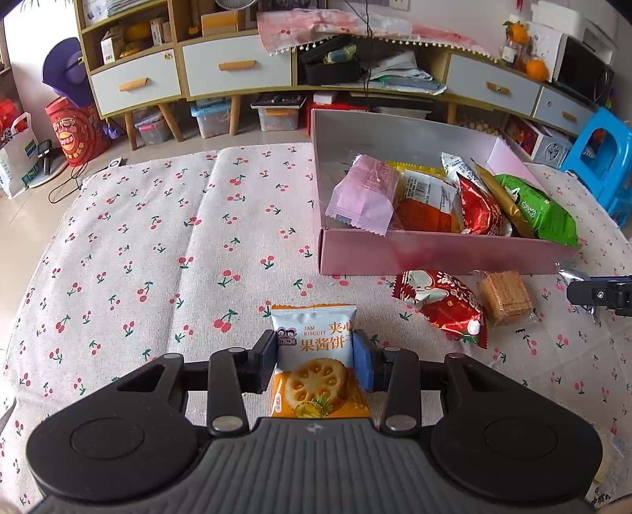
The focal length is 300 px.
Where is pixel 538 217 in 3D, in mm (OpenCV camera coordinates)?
(183, -42, 186)

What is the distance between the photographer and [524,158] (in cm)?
98.6

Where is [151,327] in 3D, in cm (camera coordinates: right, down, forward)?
(-10.8, 3.9, 17.3)

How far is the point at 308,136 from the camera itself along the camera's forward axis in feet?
3.12

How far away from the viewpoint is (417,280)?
17.2 cm

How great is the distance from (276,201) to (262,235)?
42 millimetres

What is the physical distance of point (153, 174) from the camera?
28.3 cm

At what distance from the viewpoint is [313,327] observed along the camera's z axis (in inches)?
5.37

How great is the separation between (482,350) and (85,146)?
140.2 cm

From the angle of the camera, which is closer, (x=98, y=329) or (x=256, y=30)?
(x=98, y=329)

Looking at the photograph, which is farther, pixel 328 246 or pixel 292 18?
pixel 292 18

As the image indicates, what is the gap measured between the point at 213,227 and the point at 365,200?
127mm

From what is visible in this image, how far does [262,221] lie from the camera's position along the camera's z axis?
0.23m

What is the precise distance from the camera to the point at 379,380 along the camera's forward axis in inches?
3.82

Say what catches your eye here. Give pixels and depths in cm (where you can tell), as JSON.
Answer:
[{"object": "jam biscuit packet", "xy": [316, 356], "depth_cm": 13.3}, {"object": "blue stool", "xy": [600, 158]}, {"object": "clear-wrapped wafer", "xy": [506, 299]}, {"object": "red packet", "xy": [442, 305], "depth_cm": 16.4}, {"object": "pink box", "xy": [435, 253], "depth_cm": 18.4}, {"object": "pink pack", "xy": [365, 194], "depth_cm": 17.1}]

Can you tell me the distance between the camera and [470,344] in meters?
0.17

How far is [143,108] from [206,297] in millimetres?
1062

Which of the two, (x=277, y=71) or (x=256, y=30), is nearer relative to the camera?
(x=256, y=30)
